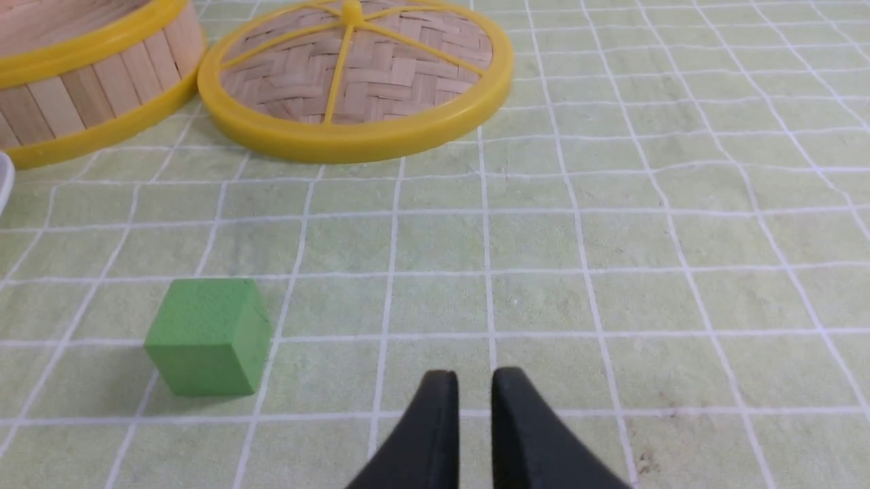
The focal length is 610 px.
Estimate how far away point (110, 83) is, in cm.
39.2
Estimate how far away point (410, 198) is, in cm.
35.4
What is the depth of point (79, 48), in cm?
37.1
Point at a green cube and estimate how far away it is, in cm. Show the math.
Location: (209, 335)
Edge pixels: (146, 338), (270, 336)
Apparent size = √((270 − 146)² + (338 − 336)²) = 124 px
Real size ≈ 5.1 cm
Distance = focal length × real size ÷ apparent size = 610 × 5.1 ÷ 124 = 25.1 cm
